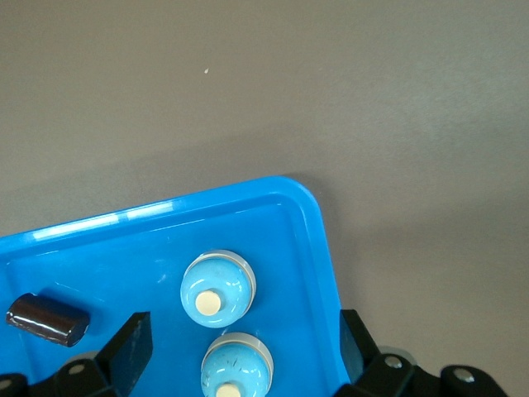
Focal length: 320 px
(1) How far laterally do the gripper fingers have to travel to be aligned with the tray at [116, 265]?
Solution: 128 millimetres to the left.
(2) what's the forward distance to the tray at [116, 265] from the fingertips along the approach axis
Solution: 133 millimetres.
